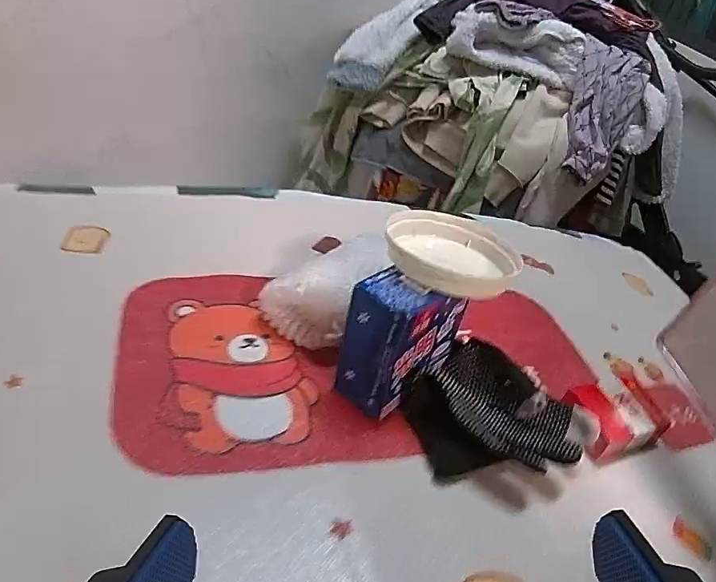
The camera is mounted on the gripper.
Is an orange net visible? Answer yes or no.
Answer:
no
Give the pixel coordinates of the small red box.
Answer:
(615, 424)
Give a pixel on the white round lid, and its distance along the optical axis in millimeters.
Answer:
(455, 254), 305 millimetres
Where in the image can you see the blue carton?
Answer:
(395, 346)
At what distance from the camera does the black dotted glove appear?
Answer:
Maybe 283 millimetres.
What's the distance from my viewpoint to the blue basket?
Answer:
I can't spot any blue basket.
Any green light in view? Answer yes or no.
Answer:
no
